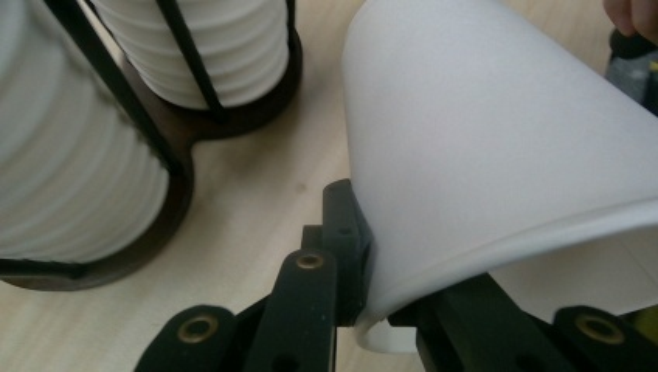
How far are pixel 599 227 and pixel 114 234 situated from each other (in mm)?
170

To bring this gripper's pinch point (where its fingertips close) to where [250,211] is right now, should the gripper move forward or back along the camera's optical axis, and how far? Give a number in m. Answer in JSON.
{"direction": "forward", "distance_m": 0.073}

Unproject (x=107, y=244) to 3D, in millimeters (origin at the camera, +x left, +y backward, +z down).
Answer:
(101, -152, 26)

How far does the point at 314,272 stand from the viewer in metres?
0.069

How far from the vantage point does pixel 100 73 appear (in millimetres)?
106

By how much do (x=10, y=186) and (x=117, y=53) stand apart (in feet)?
0.478

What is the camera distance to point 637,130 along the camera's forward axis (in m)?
0.060

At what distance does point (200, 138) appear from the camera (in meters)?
0.195

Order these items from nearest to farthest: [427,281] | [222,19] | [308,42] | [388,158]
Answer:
1. [427,281]
2. [388,158]
3. [222,19]
4. [308,42]

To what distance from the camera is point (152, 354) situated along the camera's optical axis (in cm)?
5.2

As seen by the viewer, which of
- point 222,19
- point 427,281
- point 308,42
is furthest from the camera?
point 308,42

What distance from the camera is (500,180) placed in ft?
0.212

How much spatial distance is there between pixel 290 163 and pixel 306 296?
0.142 metres

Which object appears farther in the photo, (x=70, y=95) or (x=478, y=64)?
(x=70, y=95)

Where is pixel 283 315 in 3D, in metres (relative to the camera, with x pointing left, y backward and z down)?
(0.008, -0.057, 0.022)

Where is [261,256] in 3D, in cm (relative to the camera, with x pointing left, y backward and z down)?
(3.6, -18.0, 3.7)

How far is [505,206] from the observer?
6.2 cm

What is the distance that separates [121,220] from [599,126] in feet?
0.550

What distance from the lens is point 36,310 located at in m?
0.162

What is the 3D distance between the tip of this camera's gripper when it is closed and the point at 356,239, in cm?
3.2

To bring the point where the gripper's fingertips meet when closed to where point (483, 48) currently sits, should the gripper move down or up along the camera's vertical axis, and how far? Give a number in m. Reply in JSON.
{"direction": "up", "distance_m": 0.042}

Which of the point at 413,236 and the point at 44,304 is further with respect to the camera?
the point at 44,304

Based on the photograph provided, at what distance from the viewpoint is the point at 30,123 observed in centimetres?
8.8

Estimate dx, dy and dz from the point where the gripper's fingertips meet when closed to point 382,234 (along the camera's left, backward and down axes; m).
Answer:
(-0.003, 0.031, 0.004)

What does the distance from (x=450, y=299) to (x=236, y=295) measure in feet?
0.446

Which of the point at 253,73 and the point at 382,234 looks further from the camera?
the point at 253,73

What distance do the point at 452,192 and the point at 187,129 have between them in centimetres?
16.2
